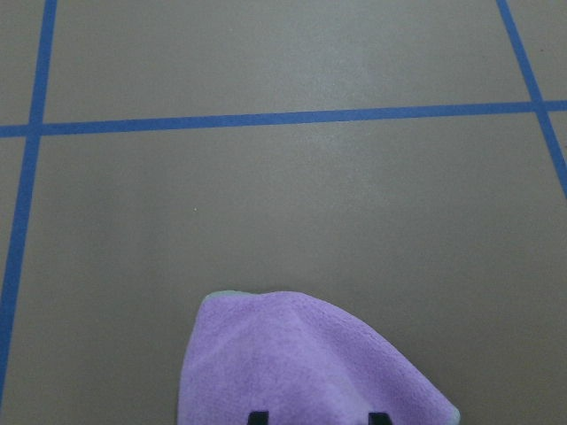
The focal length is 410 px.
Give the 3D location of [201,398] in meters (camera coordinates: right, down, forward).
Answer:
(-0.044, 0.099, 0.215)

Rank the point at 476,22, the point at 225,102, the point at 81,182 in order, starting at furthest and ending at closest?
1. the point at 476,22
2. the point at 225,102
3. the point at 81,182

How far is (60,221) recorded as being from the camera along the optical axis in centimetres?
27.9

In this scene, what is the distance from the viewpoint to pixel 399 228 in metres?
0.29

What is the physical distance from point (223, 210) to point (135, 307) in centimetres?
8.6

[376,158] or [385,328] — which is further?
[376,158]

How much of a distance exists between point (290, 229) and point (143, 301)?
0.11m

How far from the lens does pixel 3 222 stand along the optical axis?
0.28 m

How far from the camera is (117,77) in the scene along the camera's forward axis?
0.32 m

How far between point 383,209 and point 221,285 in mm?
126

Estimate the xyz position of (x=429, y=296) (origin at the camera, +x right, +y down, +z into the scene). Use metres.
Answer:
(0.097, 0.057, 0.275)

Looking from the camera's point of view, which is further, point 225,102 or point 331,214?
point 225,102

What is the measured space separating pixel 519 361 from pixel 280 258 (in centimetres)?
16.8

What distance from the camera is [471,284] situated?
279 millimetres

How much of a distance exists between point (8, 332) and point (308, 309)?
7.36 inches

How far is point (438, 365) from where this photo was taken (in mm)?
260

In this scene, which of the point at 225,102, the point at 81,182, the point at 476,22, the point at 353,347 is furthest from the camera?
the point at 476,22

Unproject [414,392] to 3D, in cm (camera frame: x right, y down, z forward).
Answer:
(7.4, 10.3, 23.3)

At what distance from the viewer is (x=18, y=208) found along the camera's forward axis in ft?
0.92

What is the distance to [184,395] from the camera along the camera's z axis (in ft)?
0.73

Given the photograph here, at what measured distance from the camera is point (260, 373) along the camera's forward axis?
0.21m

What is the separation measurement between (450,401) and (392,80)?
0.24 metres

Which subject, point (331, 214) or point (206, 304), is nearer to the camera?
point (206, 304)
